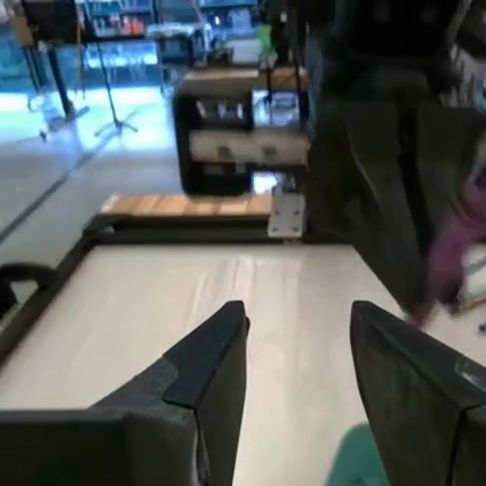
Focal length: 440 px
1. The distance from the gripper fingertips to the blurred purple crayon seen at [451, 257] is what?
roughly 5.1cm
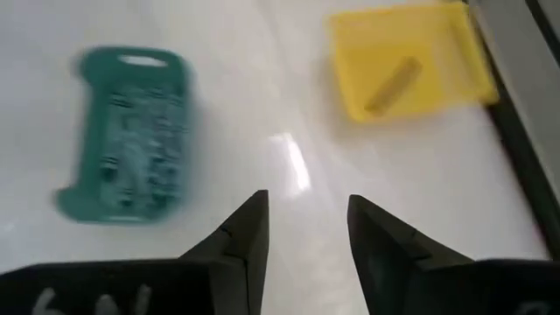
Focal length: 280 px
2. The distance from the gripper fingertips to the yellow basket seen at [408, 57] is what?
roughly 30.0cm
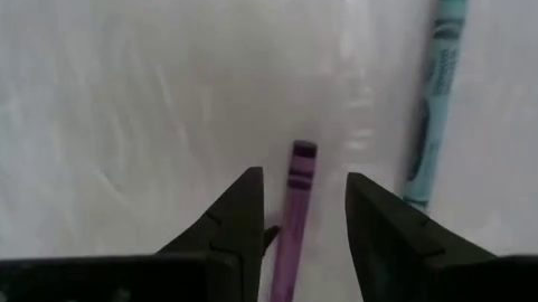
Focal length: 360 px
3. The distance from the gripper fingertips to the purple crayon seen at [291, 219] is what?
roughly 2.2cm
